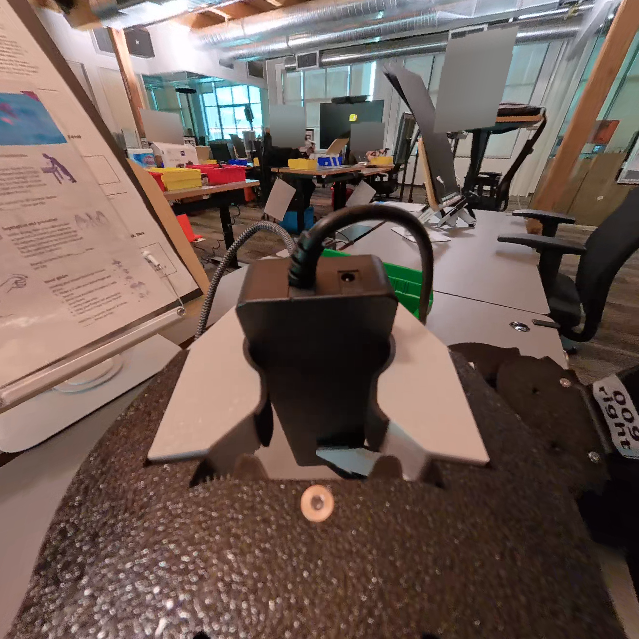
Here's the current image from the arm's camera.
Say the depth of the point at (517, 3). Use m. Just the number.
3.956
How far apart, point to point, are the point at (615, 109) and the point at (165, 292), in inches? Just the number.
322.1
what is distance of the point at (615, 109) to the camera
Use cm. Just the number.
491.7
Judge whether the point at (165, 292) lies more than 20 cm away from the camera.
Yep
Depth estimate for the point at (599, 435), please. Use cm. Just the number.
15.1
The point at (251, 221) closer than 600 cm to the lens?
Yep
